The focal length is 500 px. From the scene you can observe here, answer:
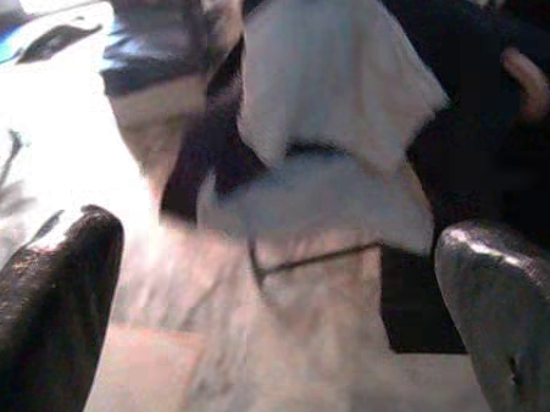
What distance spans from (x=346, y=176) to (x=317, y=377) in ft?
1.97

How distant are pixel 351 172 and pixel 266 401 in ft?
2.00

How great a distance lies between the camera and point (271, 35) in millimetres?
317

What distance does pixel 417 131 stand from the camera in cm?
35.6

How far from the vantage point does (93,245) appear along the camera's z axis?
80 mm

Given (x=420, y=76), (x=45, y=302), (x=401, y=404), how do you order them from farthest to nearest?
1. (x=401, y=404)
2. (x=420, y=76)
3. (x=45, y=302)

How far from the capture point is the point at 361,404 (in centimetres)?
84.9

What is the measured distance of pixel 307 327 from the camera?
0.97 meters

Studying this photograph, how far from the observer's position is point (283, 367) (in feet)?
2.98

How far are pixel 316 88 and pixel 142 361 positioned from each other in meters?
0.78

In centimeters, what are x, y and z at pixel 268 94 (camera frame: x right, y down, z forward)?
(-0.4, -7.3, 32.8)

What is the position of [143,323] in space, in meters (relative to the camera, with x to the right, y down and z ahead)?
(-0.274, 0.245, 1.025)

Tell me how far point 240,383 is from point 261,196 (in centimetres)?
62.2

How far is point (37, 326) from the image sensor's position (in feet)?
0.20

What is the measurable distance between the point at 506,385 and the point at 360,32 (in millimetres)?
282

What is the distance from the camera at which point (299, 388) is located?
2.877ft

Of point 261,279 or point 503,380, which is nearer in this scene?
point 503,380

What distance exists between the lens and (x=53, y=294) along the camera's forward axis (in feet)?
0.22

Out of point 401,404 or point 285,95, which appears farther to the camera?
point 401,404

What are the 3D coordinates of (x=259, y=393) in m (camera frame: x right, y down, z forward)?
(-0.028, 0.331, 0.878)

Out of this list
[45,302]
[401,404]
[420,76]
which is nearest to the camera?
[45,302]

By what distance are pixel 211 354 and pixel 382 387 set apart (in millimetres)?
318

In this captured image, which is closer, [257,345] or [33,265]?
[33,265]
